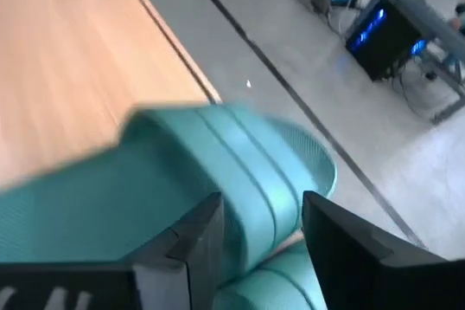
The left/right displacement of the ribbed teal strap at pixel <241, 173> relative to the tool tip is 1.0 centimetres to the left.
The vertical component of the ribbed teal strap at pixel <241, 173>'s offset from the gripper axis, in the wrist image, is 0.3 centimetres up.
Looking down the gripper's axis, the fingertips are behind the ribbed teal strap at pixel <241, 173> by 2.2 centimetres.
